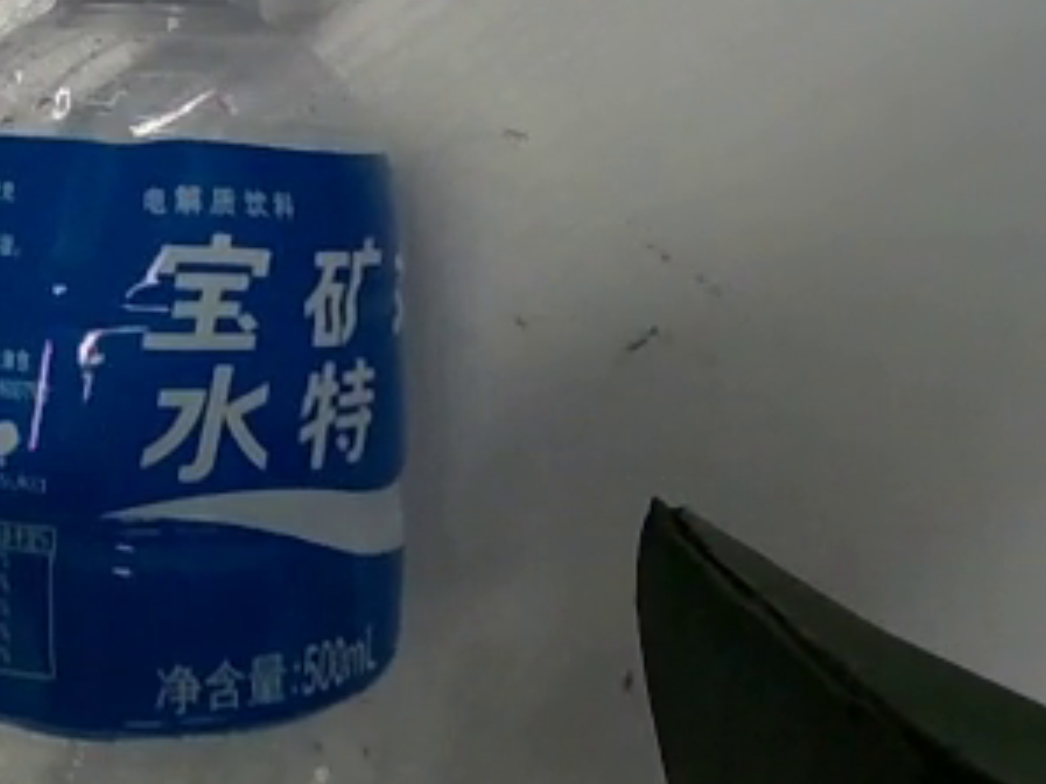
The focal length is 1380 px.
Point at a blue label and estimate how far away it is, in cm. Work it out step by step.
Location: (152, 330)
Edge pixels: (155, 145), (155, 733)
Span in pixels = 733 - 145 = 588 px
Actual span ≈ 6.5 cm
Distance from the camera = focal length * actual span / span in pixels = 1380 * 6.5 / 588 = 15.3 cm
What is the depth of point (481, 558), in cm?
21.7
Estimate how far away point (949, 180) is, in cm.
20.5
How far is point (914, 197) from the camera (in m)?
0.205
